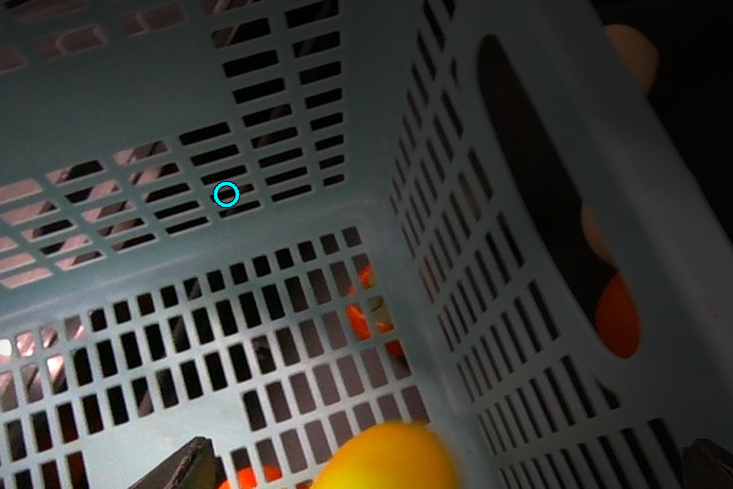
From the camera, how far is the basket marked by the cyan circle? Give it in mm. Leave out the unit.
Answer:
306
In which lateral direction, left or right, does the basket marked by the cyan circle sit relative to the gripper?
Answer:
left
